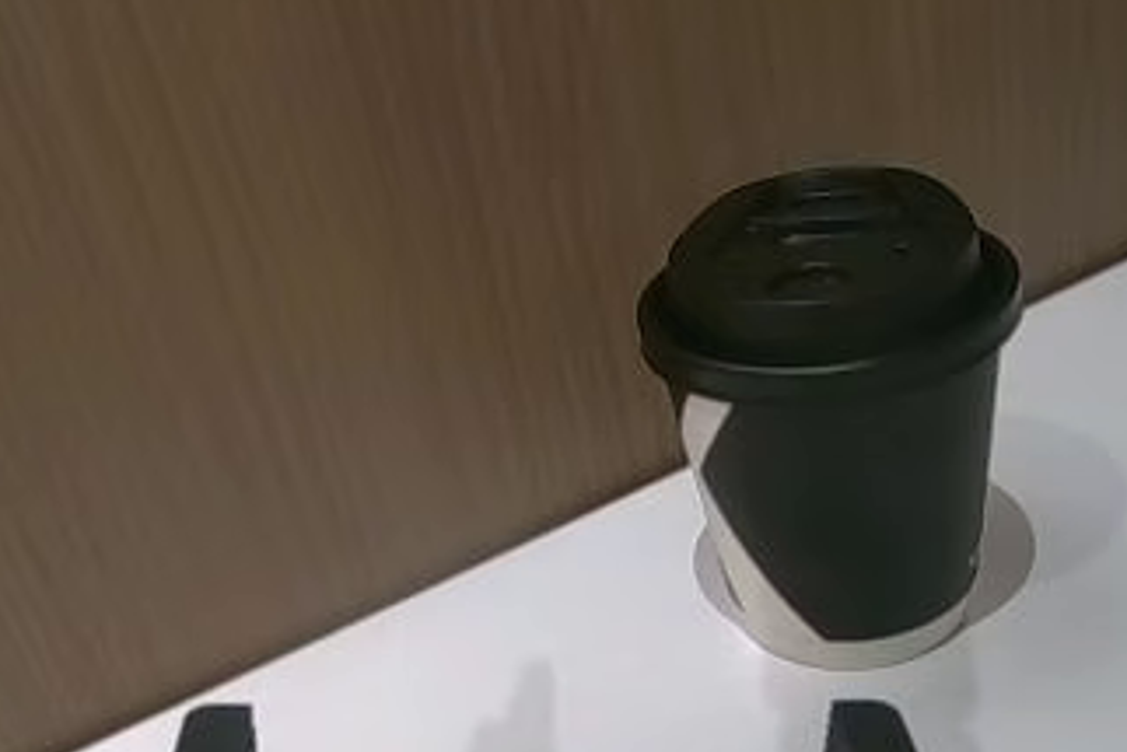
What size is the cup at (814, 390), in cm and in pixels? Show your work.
Actual span ≈ 12.5 cm
Endpoints: (771, 647), (853, 164)
Apparent span = √((853 - 771)² + (647 - 164)²) = 490 px
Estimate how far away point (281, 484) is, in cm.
39.7
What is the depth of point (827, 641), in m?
0.350
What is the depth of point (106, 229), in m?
0.347
